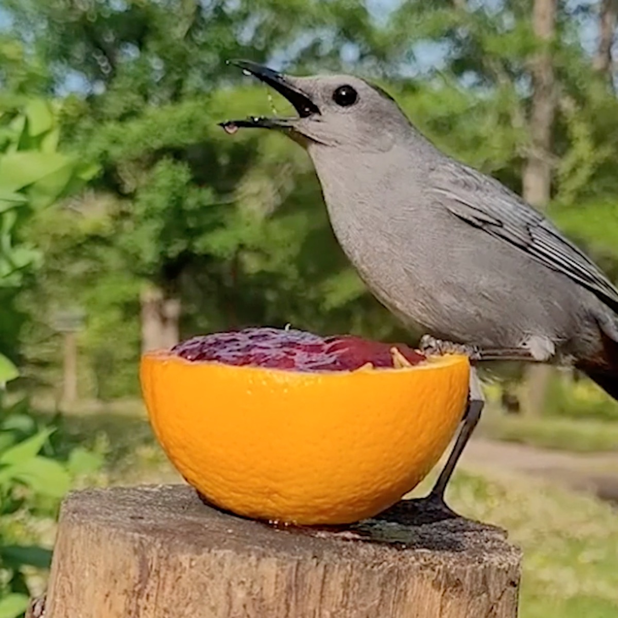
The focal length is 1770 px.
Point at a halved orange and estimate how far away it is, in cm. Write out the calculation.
Position in the image: (304, 432)
Opposite edges: (153, 427), (452, 435)
Size in pixels = √((452 - 153)² + (435 - 427)²) = 299 px
True size ≈ 7.1 cm
Distance = focal length × true size / size in pixels = 1770 × 7.1 / 299 = 42.0 cm
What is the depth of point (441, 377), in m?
0.424
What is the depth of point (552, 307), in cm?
51.7
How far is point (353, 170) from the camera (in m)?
0.489
